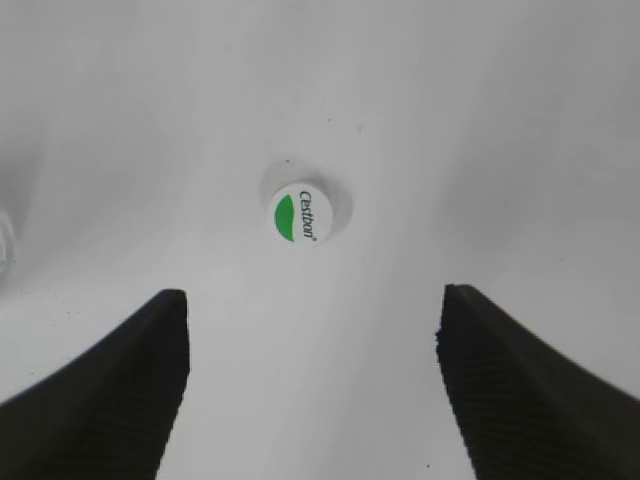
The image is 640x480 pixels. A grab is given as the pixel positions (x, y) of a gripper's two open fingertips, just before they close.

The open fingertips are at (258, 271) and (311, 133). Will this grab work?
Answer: Yes

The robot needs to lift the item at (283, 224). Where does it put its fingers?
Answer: [[244, 205], [357, 215]]

